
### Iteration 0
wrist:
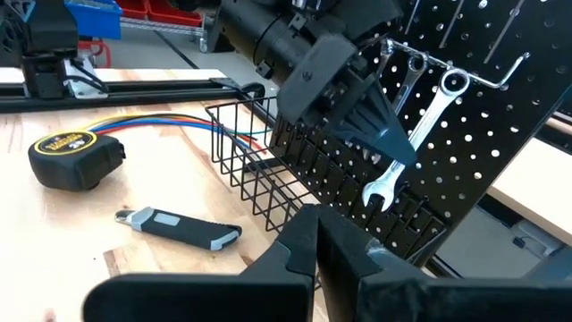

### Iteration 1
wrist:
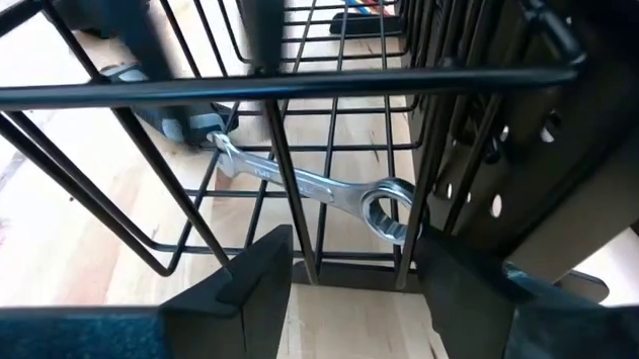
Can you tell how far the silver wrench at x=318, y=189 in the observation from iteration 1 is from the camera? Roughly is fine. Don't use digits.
twelve centimetres

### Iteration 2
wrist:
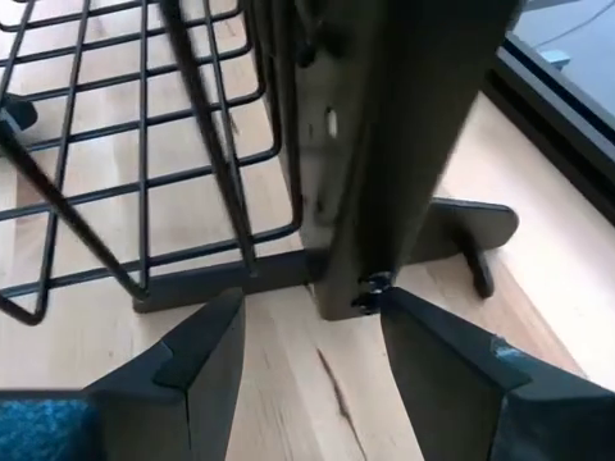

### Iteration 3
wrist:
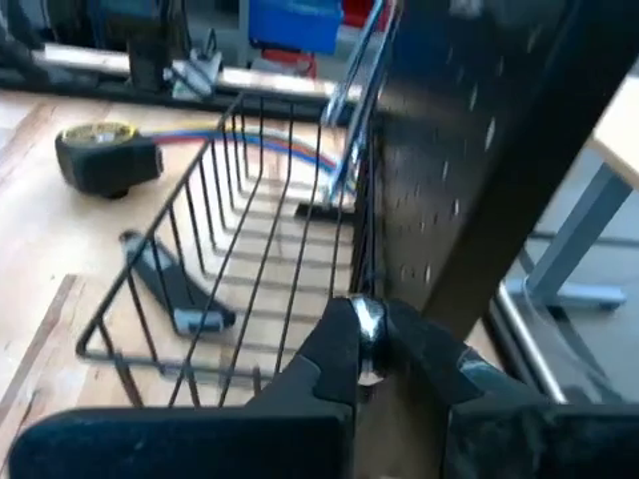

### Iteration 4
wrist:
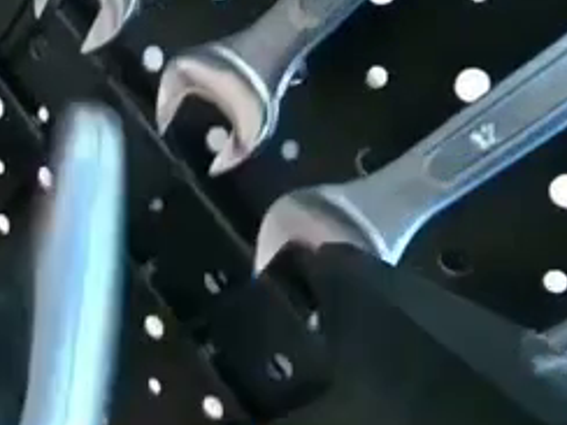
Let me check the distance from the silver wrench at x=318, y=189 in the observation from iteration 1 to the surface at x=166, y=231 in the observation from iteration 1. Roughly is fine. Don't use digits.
ten centimetres

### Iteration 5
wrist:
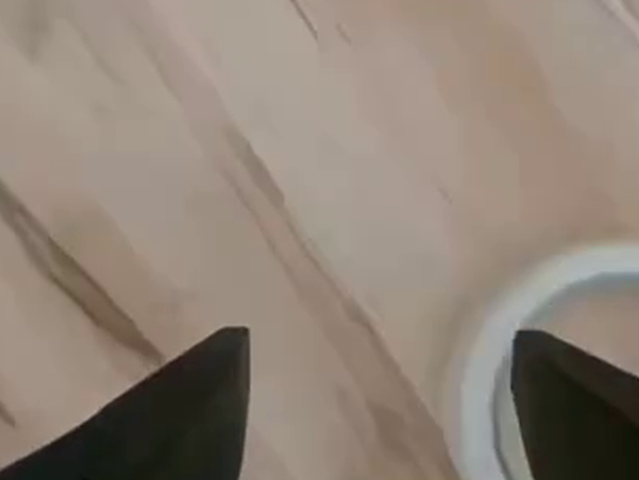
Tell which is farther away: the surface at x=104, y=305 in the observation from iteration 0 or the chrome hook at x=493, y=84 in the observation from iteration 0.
the chrome hook at x=493, y=84 in the observation from iteration 0
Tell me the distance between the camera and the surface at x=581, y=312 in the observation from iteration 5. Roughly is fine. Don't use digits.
twenty-one centimetres
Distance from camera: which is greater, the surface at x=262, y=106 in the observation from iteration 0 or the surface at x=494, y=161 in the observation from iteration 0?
the surface at x=262, y=106 in the observation from iteration 0
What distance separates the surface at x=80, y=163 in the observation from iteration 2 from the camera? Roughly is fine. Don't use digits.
eighteen centimetres
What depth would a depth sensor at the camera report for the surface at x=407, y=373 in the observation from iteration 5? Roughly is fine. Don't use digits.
twenty-one centimetres
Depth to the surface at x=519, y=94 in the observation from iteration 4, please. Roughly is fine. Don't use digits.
twelve centimetres
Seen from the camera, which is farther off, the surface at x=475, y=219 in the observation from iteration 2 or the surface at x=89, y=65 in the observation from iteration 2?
the surface at x=89, y=65 in the observation from iteration 2
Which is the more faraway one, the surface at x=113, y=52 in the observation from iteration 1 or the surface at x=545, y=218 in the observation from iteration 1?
the surface at x=113, y=52 in the observation from iteration 1
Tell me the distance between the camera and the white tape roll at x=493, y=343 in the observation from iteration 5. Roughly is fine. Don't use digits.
twenty centimetres
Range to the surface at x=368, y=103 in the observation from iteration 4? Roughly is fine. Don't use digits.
fourteen centimetres
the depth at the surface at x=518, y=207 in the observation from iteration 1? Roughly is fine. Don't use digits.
seven centimetres
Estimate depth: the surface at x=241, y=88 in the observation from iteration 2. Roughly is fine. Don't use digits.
twenty-one centimetres
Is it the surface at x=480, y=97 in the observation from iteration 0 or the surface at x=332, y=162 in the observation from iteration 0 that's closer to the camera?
the surface at x=480, y=97 in the observation from iteration 0
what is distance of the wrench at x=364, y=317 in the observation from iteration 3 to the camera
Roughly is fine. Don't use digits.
ten centimetres
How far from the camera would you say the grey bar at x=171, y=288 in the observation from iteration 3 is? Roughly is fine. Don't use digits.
thirty-four centimetres
